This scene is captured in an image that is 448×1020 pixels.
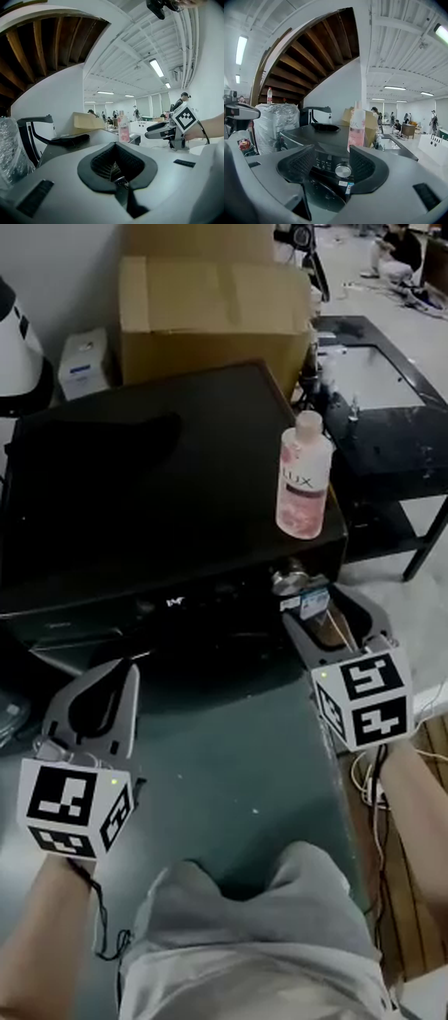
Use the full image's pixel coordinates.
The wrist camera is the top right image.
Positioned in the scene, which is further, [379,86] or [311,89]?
[379,86]

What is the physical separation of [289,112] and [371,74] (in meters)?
2.964

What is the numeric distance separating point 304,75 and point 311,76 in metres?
0.194

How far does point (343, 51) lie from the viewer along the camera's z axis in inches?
46.51

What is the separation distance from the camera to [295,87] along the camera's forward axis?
1.468 m

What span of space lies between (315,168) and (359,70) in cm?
201.6

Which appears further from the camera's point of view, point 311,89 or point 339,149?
point 311,89

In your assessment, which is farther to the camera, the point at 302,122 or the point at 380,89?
the point at 380,89

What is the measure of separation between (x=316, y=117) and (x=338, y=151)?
110.6 cm

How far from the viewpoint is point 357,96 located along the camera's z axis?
1603 millimetres

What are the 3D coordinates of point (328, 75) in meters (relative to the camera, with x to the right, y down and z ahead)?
(-0.201, -0.976, 1.649)

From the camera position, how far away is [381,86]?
10.453ft

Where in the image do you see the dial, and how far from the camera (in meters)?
(343, 171), 0.206 meters

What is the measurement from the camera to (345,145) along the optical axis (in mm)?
324

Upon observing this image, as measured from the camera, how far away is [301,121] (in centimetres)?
134.5

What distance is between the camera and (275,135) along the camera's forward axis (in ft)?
1.863

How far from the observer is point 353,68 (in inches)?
60.92

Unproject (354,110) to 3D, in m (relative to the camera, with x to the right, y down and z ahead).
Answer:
(0.070, -0.004, 0.250)
